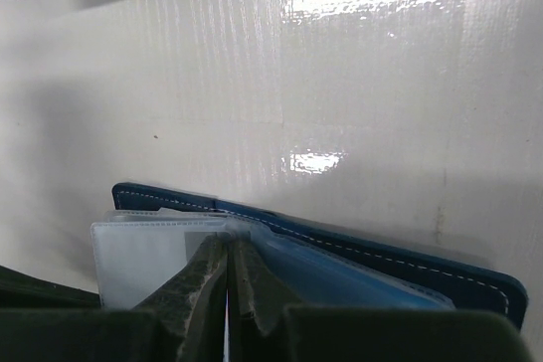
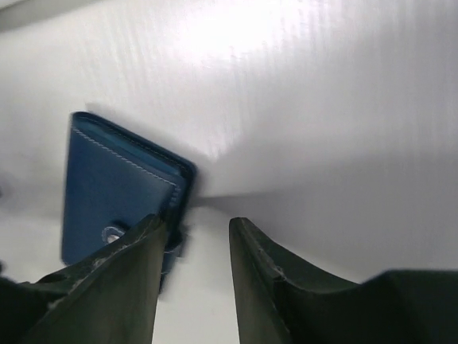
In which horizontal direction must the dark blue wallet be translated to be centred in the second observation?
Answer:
Right.
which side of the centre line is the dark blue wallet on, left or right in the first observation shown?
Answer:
Right.
